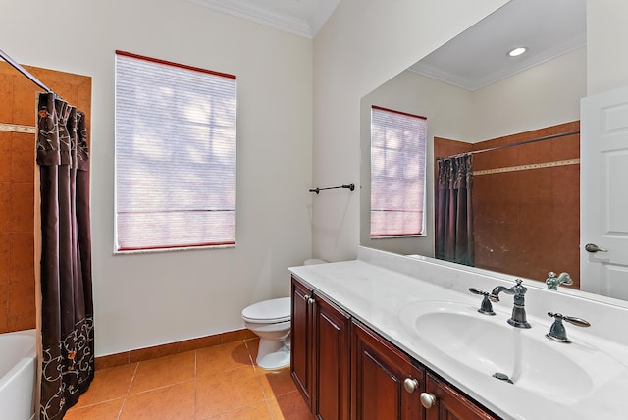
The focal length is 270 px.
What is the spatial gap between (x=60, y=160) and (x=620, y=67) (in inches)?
97.6

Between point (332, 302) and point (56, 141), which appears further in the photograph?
point (56, 141)

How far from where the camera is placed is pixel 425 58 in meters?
1.42

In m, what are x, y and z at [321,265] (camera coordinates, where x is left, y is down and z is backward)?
(-0.05, 0.37, -1.79)

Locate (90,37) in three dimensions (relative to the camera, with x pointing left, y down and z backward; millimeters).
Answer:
(1581, -1220, -1906)

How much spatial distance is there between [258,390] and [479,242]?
159 centimetres

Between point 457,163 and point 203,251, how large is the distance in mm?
1960

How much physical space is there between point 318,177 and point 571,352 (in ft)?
6.76

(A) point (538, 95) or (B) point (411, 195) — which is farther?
(B) point (411, 195)

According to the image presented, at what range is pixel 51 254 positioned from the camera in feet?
4.88

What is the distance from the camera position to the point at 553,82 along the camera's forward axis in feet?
3.08

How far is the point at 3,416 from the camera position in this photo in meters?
1.19

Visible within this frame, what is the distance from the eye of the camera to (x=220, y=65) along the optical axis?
2.28 meters

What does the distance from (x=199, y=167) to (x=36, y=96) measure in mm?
981

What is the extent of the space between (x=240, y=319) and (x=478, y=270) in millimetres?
1963

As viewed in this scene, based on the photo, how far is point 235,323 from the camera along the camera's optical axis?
7.76ft

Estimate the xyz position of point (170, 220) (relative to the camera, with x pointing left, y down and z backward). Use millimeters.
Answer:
(1140, 82, -2135)

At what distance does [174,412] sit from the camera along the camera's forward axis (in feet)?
5.10

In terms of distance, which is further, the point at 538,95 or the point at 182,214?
the point at 182,214

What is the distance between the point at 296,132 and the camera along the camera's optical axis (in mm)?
2594

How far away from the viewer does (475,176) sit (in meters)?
1.21

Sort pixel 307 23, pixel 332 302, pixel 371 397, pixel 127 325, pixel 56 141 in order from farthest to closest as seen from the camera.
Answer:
pixel 307 23 > pixel 127 325 > pixel 56 141 > pixel 332 302 > pixel 371 397

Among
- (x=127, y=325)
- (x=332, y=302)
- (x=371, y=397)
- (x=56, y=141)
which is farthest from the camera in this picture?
(x=127, y=325)
